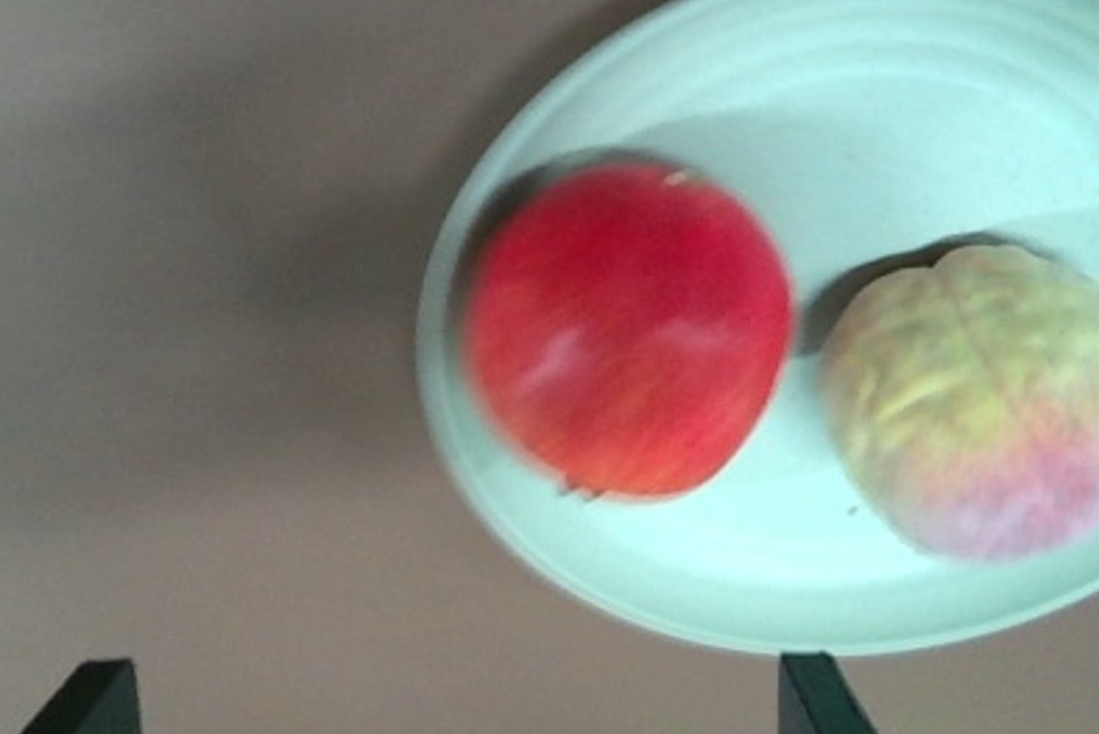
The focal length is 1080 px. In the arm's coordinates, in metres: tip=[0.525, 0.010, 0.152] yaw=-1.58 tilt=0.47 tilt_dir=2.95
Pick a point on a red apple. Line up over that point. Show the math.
Red apple: at (626, 319)
Spot straight below the gripper: (509, 343)
Gap right in the picture: about 0.025 m
Gap up in the picture: about 0.012 m
Picture right, in the arm's axes = (cos(yaw), sin(yaw)) = (cos(-1.58), sin(-1.58)) = (-0.009, -1.000)
Picture up, in the arm's axes = (-sin(yaw), cos(yaw)) = (1.000, -0.009)
Move = gap right * picture right + gap up * picture up = 0.025 * (-0.009, -1.000) + 0.012 * (1.000, -0.009) = (0.012, -0.025) m
Goal = tip + move = (0.525, 0.010) + (0.012, -0.025) = (0.537, -0.015) m
Length of the move = sqrt(0.012^2 + (-0.025)^2) = 0.028 m
Already lined up (within 0.02 m)? 0.028 >= 0.02, so no
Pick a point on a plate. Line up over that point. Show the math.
Plate: at (893, 96)
Spot straight below the gripper: (509, 343)
Gap right in the picture: about 0.088 m
Gap up in the picture: about 0.034 m
Picture right, in the arm's axes = (cos(yaw), sin(yaw)) = (cos(-1.58), sin(-1.58)) = (-0.009, -1.000)
Picture up, in the arm's axes = (-sin(yaw), cos(yaw)) = (1.000, -0.009)
Move = gap right * picture right + gap up * picture up = 0.088 * (-0.009, -1.000) + 0.034 * (1.000, -0.009) = (0.033, -0.088) m
Goal = tip + move = (0.525, 0.010) + (0.033, -0.088) = (0.558, -0.078) m
Length of the move = sqrt(0.033^2 + (-0.088)^2) = 0.094 m
Already lined up (within 0.02 m)? 0.094 >= 0.02, so no
